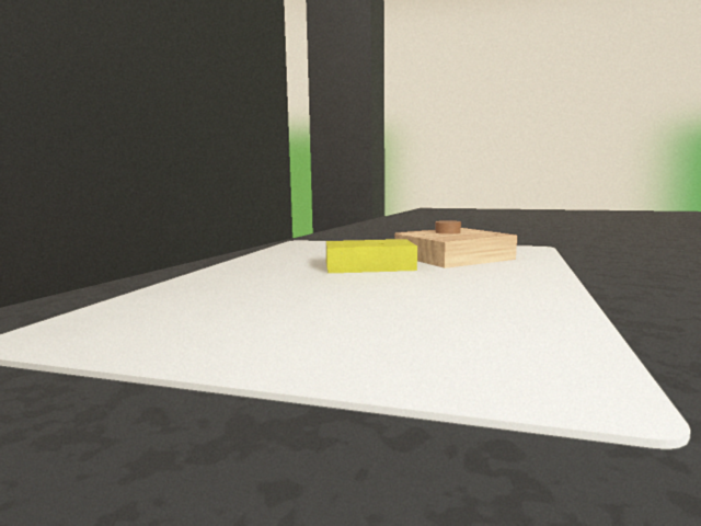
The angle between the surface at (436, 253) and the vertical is 0°.
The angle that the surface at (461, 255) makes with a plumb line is 0°.
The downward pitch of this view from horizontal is 10°.
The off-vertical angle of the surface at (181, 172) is 0°.
